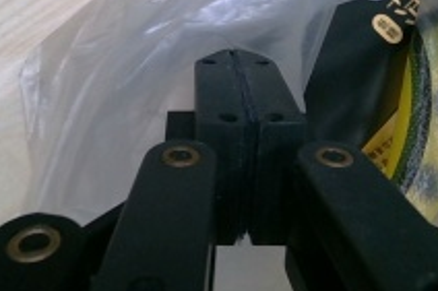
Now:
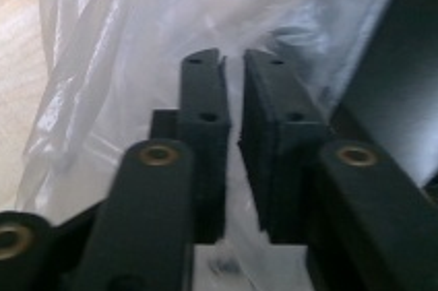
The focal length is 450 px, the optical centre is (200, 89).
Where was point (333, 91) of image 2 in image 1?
hidden
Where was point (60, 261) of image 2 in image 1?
on the gripper
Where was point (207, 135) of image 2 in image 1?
on the gripper
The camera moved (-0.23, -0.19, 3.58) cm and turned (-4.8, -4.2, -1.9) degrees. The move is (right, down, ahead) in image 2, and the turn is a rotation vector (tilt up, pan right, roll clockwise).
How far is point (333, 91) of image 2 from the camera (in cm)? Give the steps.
Same point in image 1: hidden, so can't triangulate
Estimated depth ≈ 13.6 cm
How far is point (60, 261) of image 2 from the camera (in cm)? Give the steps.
Same point in image 1: it moves with the camera, so can't triangulate
Estimated depth ≈ 6.3 cm
